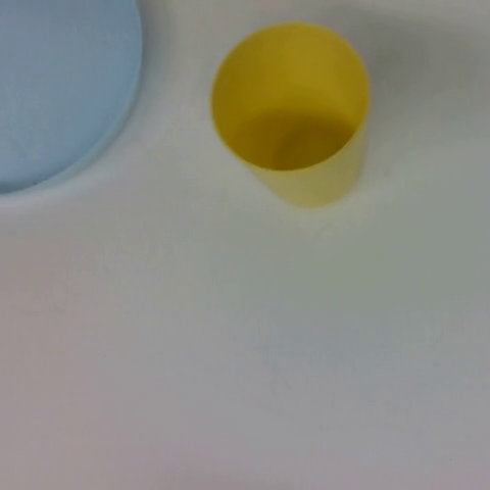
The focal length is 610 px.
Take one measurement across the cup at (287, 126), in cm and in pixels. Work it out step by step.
True size ≈ 9.2 cm
Opposite edges: (279, 196), (299, 23)
Size in the image = √((299 - 279)² + (196 - 23)²) = 174 px
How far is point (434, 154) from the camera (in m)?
0.378
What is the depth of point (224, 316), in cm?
37.0
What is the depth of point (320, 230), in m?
0.375
